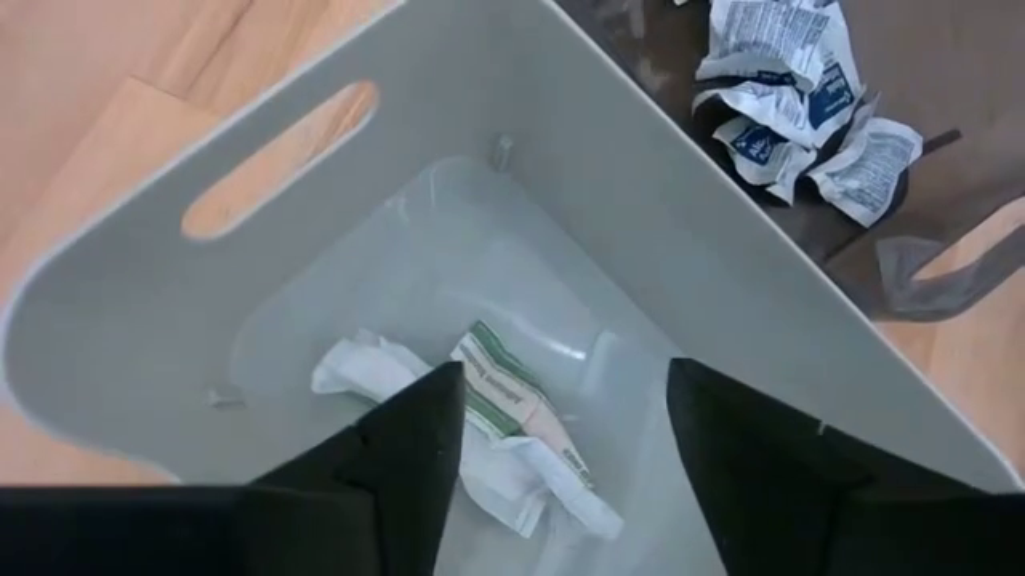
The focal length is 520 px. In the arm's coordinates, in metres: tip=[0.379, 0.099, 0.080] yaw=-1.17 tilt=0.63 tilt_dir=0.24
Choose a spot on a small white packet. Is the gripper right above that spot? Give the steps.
Small white packet: pixel (771, 159)
Spot straight below the gripper: (520, 397)
Offset right in the picture ≈ 0.098 m
Offset up in the picture ≈ 0.092 m
Picture right, in the arm's axes = (cos(yaw), sin(yaw)) = (cos(-1.17), sin(-1.17)) = (0.390, -0.921)
Picture up, in the arm's axes = (-sin(yaw), cos(yaw)) = (0.921, 0.390)
Move = offset right × picture right + offset up × picture up = 0.098 × (0.390, -0.921) + 0.092 × (0.921, 0.390) = (0.123, -0.054) m
Target = tip + move = (0.379, 0.099) + (0.123, -0.054) = (0.502, 0.045) m
Length of the move = √(0.123² + (-0.054)²) = 0.134 m
Lined up (within 0.02 m)? 0.134 ≥ 0.02, so no
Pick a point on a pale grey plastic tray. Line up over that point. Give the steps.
Pale grey plastic tray: pixel (151, 317)
Spot straight below the gripper: (520, 397)
Offset right in the picture ≈ -0.094 m
Offset up in the picture ≈ 0.015 m
Picture right, in the arm's axes = (cos(yaw), sin(yaw)) = (cos(-1.17), sin(-1.17)) = (0.390, -0.921)
Picture up, in the arm's axes = (-sin(yaw), cos(yaw)) = (0.921, 0.390)
Move = offset right × picture right + offset up × picture up = -0.094 × (0.390, -0.921) + 0.015 × (0.921, 0.390) = (-0.023, 0.092) m
Target = tip + move = (0.379, 0.099) + (-0.023, 0.092) = (0.356, 0.191) m
Length of the move = √((-0.023)² + 0.092²) = 0.095 m
Lined up to begin with (within 0.02 m)? 0.095 ≥ 0.02, so no
